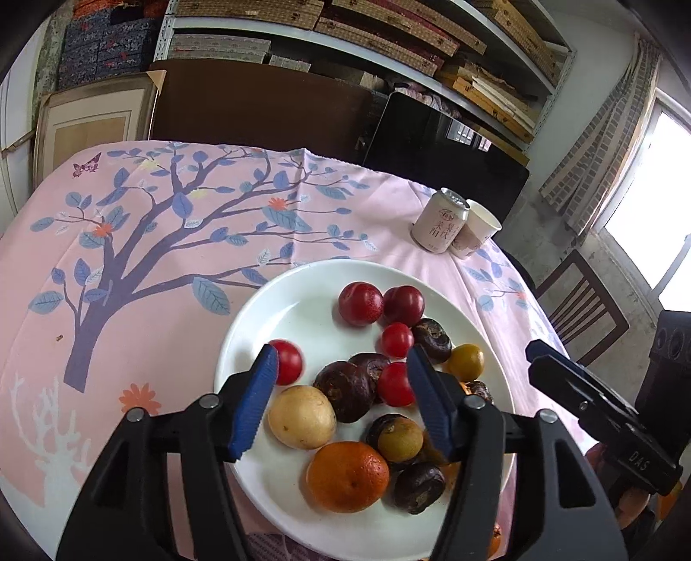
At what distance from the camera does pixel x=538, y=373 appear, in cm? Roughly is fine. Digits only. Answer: 11
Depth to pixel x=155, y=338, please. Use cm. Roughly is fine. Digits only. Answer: 16
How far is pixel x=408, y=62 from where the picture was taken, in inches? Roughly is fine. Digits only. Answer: 30
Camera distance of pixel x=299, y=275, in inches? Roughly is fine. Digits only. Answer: 8
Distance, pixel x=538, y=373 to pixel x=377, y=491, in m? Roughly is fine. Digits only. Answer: 0.11
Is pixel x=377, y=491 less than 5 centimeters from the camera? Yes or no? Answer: no
